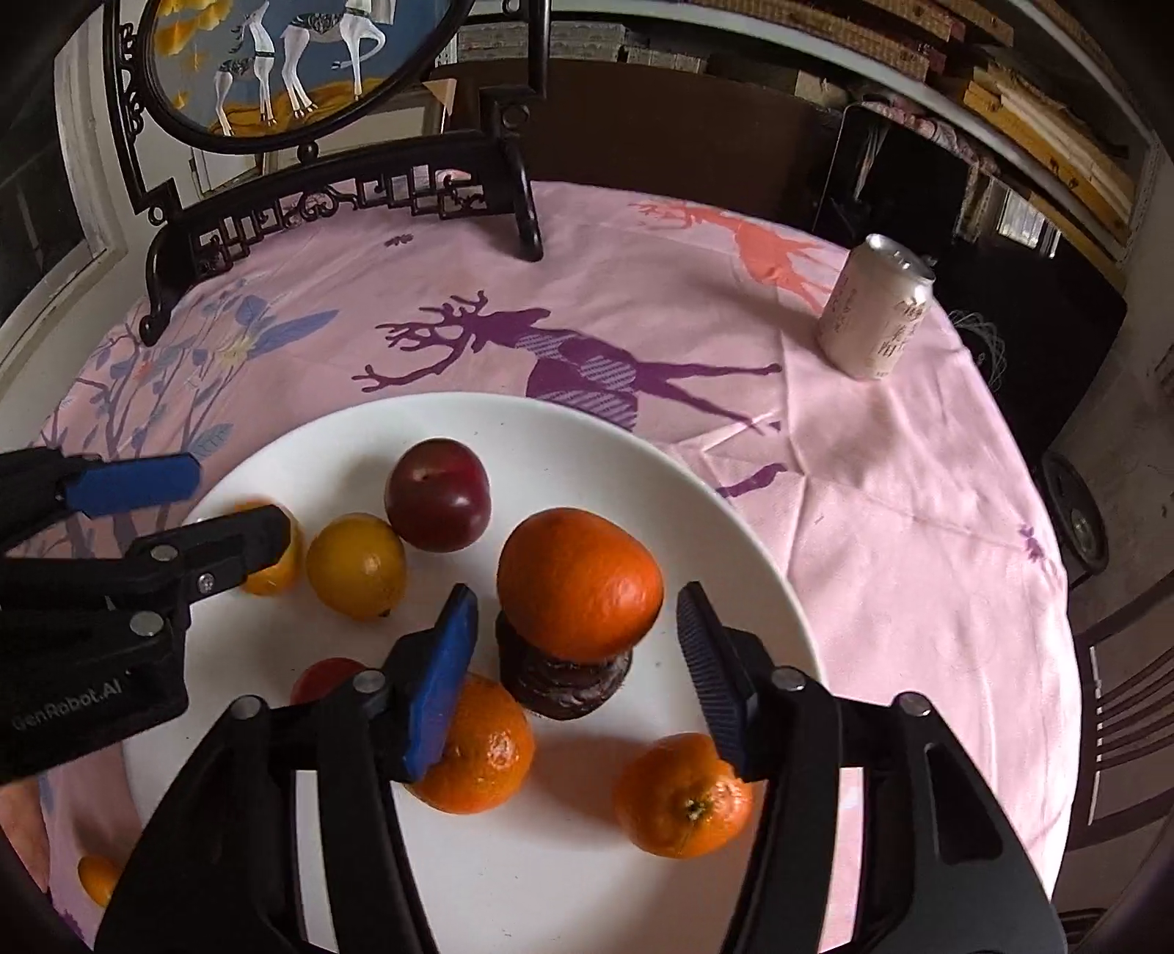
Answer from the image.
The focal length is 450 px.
**If you cut out the mandarin at x=580, y=588 and the yellow fruit at x=356, y=571 and pasted them in a row reversing their left-to-right order, which would be leftmost, the mandarin at x=580, y=588 or the yellow fruit at x=356, y=571?**
The mandarin

**If I pad the canvas so the yellow fruit at x=356, y=571 ends up centred, which side needs no padding, right or left?**
Right

